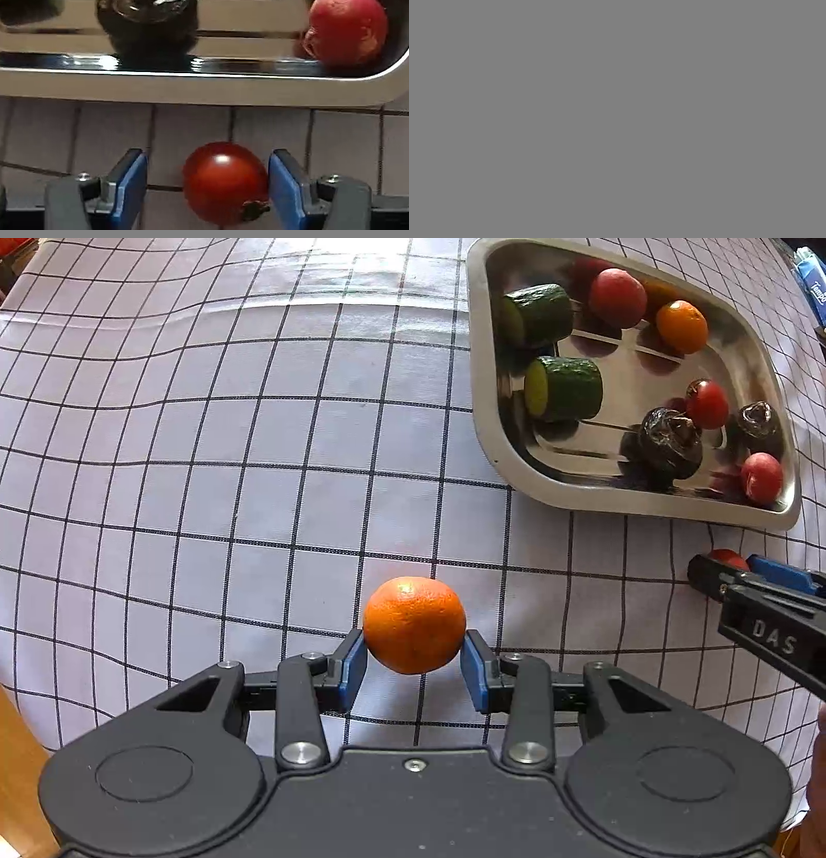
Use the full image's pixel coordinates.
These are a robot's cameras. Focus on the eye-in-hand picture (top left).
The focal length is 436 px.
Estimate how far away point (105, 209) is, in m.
0.09
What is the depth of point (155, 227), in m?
0.17
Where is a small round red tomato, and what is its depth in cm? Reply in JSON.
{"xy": [225, 182], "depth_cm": 14.1}
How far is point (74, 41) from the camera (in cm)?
20.3
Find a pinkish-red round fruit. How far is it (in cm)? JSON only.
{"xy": [349, 25], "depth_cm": 17.2}
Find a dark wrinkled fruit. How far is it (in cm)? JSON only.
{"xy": [148, 5], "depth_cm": 17.9}
